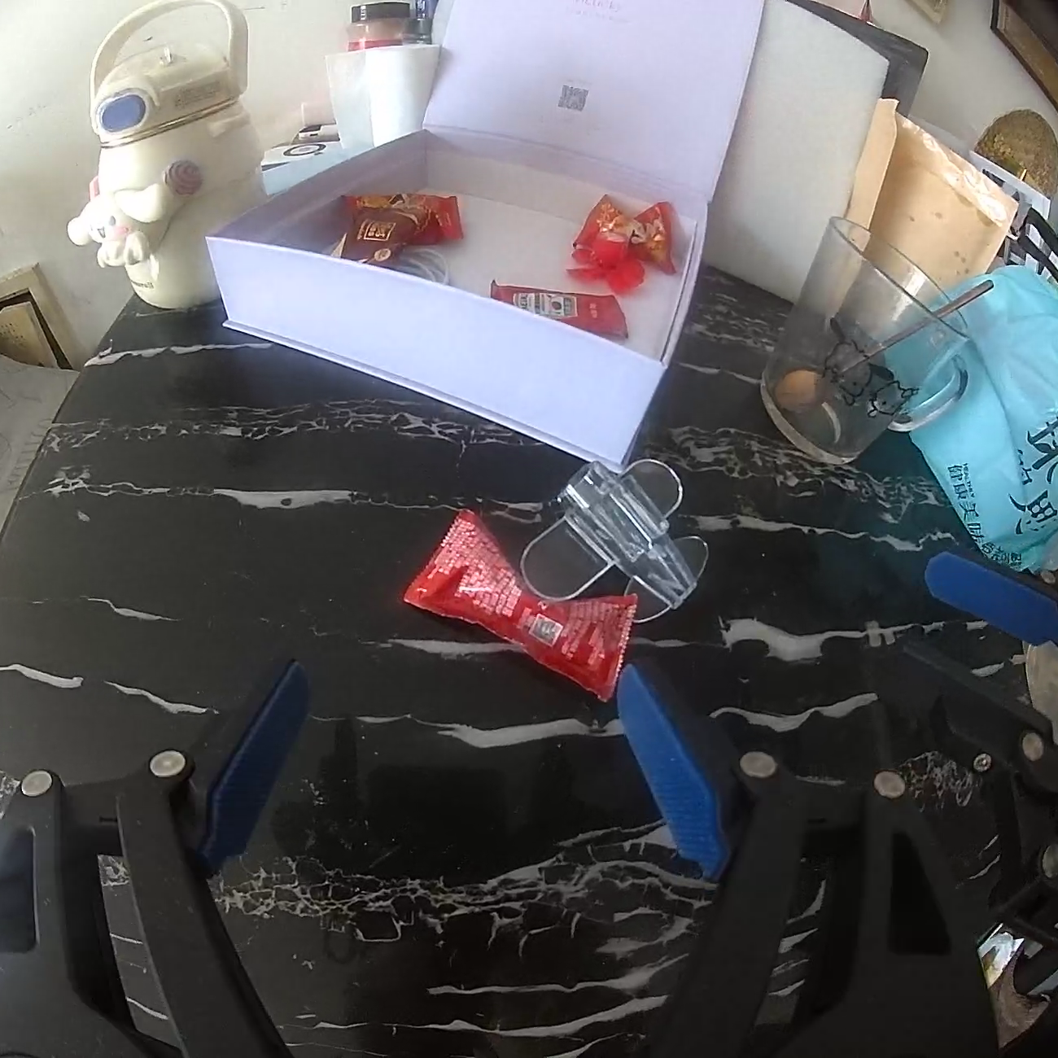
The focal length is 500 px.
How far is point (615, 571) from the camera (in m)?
0.17
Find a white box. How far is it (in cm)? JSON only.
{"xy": [520, 101], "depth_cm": 26.1}
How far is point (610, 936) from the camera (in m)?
0.11
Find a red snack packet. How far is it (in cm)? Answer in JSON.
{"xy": [465, 582], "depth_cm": 16.1}
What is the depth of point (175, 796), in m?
0.06
